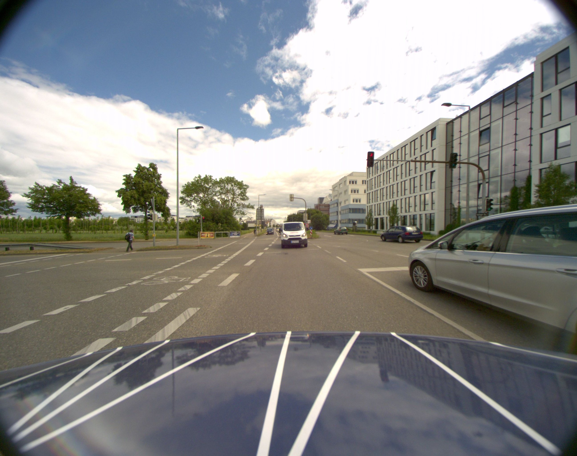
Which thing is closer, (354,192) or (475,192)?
(475,192)

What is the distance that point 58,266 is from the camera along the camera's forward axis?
11364mm

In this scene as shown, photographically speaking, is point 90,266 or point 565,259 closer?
point 565,259

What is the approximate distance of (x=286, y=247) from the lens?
16796 millimetres

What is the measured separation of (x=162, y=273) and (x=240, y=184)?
36968 millimetres

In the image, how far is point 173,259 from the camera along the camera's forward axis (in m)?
11.9

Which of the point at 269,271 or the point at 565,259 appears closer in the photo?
the point at 565,259

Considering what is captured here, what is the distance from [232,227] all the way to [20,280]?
3108 centimetres

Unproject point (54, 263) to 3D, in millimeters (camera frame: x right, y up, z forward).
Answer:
(-14318, -2040, 12342)

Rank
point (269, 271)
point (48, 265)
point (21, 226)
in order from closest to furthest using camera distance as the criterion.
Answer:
point (269, 271)
point (48, 265)
point (21, 226)

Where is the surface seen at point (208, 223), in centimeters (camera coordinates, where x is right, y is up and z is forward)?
(-1425, 119, 3543)

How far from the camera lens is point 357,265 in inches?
324

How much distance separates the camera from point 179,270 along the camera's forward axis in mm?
8761

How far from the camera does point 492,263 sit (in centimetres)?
303

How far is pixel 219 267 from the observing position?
899cm

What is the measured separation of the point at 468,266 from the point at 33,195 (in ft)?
142

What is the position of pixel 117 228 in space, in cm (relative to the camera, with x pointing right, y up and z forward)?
(-5001, 51, 5876)

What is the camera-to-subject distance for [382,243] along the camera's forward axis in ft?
57.1

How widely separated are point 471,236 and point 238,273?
679 centimetres

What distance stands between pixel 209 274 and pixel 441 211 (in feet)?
123

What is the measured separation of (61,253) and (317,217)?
59484mm

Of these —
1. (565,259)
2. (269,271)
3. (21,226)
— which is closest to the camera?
(565,259)

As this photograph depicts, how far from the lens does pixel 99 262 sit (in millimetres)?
12219
